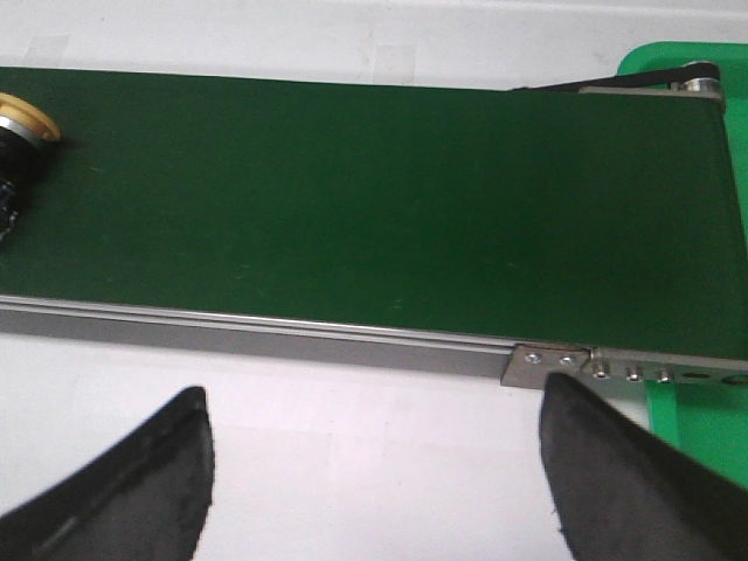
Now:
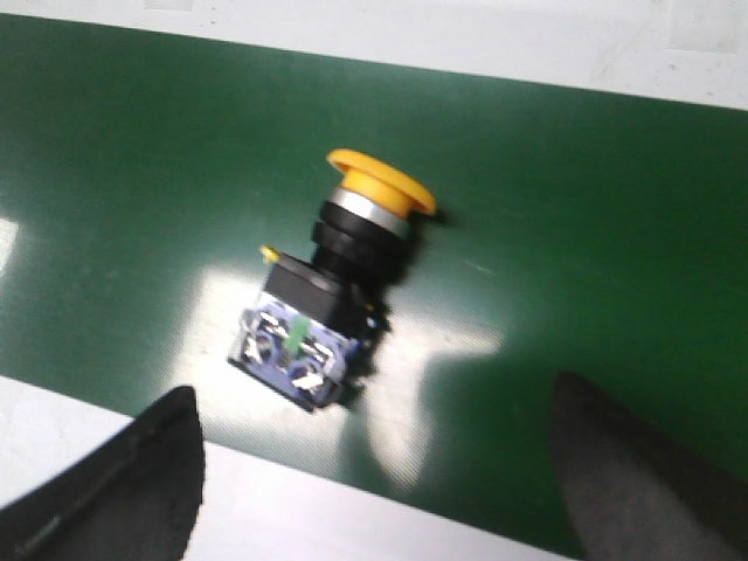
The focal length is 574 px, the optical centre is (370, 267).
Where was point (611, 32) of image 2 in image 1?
[332, 73]
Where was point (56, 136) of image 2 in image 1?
out of view
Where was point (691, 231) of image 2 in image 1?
[346, 141]
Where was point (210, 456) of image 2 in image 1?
[52, 370]
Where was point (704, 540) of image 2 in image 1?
on the gripper
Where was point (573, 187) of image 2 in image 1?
[282, 126]
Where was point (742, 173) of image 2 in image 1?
[372, 111]
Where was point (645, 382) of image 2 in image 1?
[324, 220]
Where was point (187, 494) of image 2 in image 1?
on the gripper
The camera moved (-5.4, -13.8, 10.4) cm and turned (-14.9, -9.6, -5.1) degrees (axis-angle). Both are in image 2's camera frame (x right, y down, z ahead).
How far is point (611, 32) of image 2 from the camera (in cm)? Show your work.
Match in image 1: (332, 73)
Lens distortion: small
Without the rotation = (332, 73) rotated by (14.9, 9.6, 5.1) degrees = (458, -114)
Parallax in x = 458 - 611 = -153 px
Pixels from centre = 458 - 370 = 88 px
Depth = (focal length * move right - pixels from centre * move ahead) / parallax = (574 * (-5.4) - 88 * 10.4) / (-153) = (-3099.6 - 915.2) / (-153) = -4014.8 / (-153) = 26.2 cm
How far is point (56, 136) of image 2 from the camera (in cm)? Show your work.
Match in image 1: out of view, so can't triangulate
Depth: about 24.3 cm
